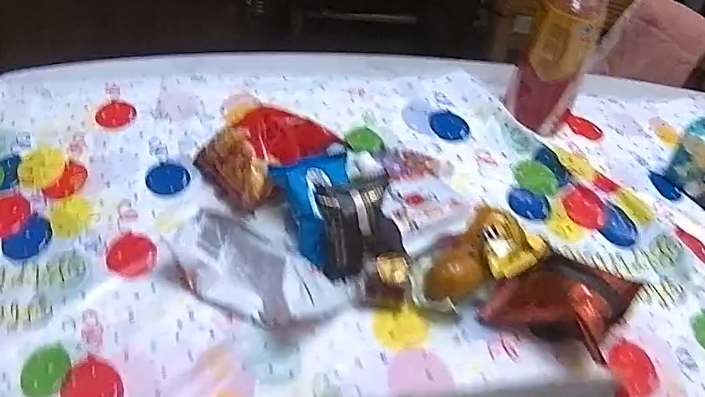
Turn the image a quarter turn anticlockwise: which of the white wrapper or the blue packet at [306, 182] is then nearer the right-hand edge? the white wrapper
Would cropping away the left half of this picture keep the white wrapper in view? no
